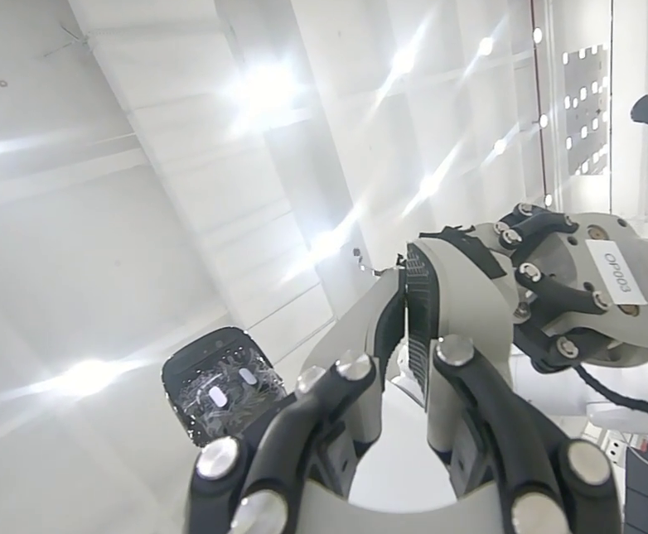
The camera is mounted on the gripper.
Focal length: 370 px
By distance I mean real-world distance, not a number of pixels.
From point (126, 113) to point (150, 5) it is 1.20 m.
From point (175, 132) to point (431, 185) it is 3.59 m.
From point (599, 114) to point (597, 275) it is 7.89 m.
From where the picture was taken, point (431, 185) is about 5.72 m away.
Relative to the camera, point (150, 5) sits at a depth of 4.57 m.
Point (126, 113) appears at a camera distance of 4.89 m.
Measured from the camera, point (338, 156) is 5.31 m away.
